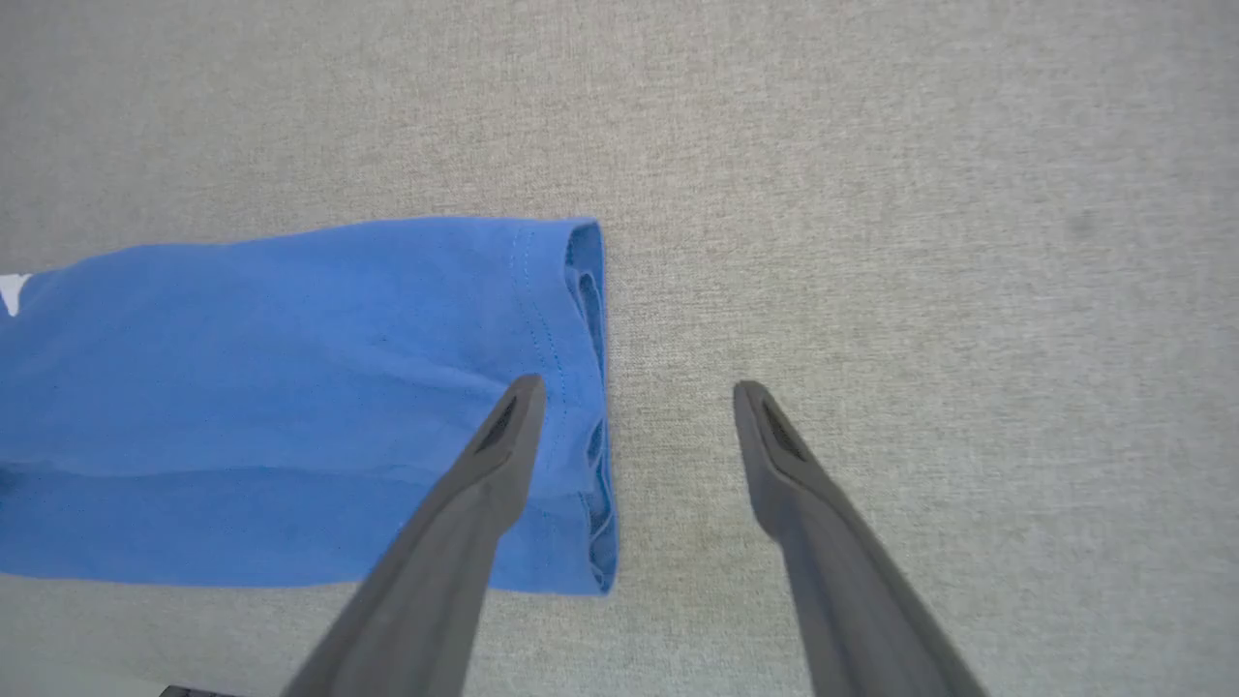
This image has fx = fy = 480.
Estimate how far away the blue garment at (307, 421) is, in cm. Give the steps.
Actual span ≈ 13.2 cm
Opposite edges: (307, 233), (307, 584)
Apparent span = 584 - 233 = 351 px
Distance from the camera = focal length × actual span / apparent span = 480 × 13.2 / 351 = 18.1 cm
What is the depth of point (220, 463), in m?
0.172
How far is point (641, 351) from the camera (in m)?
0.159
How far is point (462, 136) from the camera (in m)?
0.175
